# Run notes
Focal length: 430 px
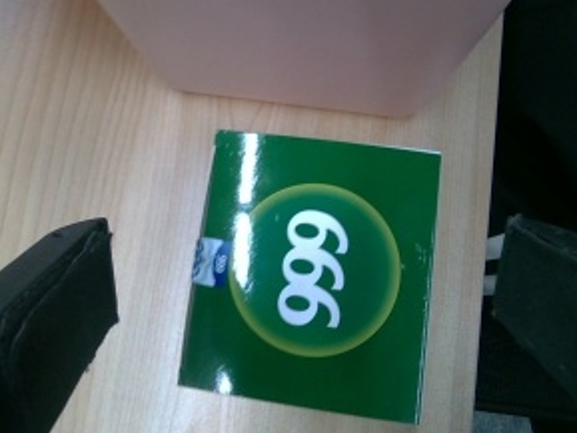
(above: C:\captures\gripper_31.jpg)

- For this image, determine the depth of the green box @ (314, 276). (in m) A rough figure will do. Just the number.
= 0.14
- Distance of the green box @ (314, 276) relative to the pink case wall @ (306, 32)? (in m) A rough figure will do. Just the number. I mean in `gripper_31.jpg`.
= 0.09
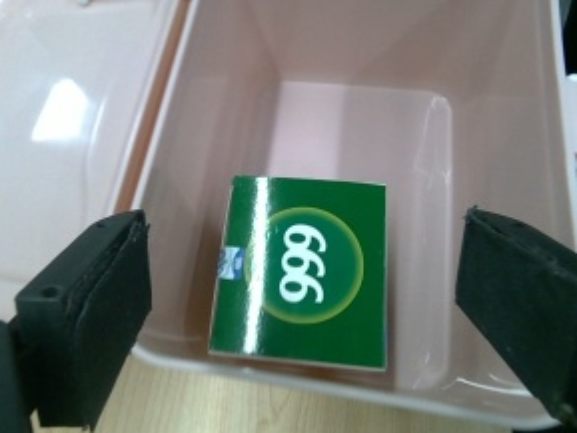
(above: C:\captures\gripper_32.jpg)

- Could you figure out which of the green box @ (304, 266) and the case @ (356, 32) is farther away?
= case
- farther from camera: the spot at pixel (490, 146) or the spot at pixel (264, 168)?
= spot at pixel (264, 168)
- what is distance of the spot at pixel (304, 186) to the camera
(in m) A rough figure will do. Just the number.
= 0.20
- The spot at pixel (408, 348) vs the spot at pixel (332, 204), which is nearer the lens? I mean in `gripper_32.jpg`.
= spot at pixel (332, 204)
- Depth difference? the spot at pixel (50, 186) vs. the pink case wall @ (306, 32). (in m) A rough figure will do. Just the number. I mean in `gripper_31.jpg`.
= 0.06
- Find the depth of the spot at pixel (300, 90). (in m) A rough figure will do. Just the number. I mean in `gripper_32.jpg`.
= 0.32
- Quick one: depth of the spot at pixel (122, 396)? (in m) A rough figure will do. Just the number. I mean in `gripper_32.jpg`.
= 0.25
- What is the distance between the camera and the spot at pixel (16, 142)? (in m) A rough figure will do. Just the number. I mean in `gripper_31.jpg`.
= 0.23
